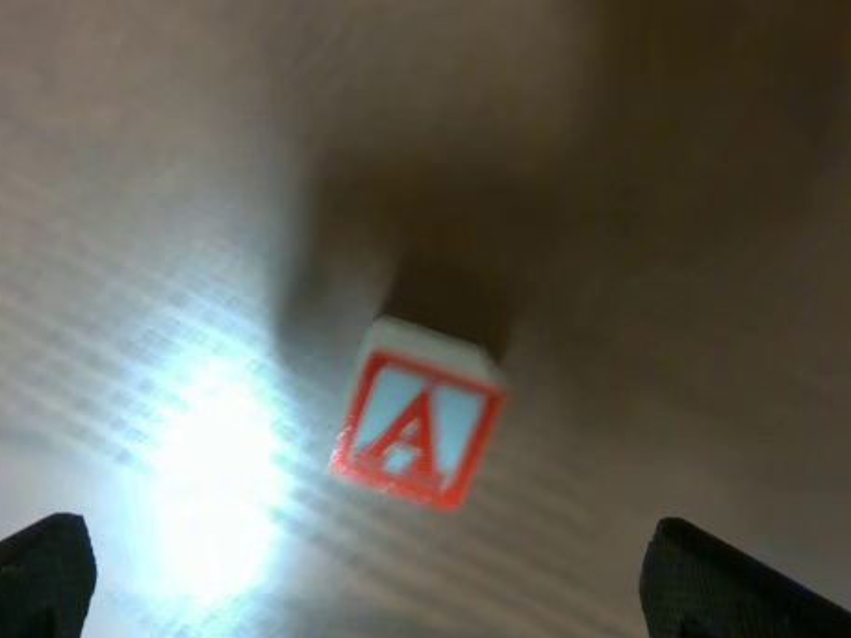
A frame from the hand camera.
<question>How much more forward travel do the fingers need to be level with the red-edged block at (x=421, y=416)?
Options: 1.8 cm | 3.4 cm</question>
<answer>3.4 cm</answer>
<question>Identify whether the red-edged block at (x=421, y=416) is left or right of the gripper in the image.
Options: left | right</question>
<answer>right</answer>
